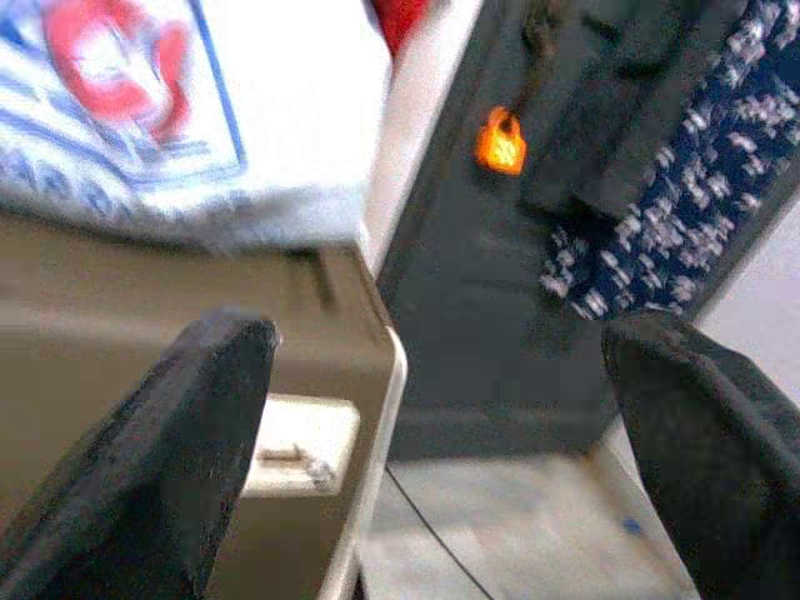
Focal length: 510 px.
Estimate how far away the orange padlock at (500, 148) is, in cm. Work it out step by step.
Real size: about 8.6 cm
Edge pixels: (495, 170), (509, 113)
Apparent size = sqrt((509 - 495)^2 + (170 - 113)^2) = 59 px
Depth = focal length * real size / apparent size = 510 * 8.6 / 59 = 74.3 cm
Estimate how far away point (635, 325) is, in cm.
9.3
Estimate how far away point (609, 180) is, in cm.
75.7
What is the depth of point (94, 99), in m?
0.262
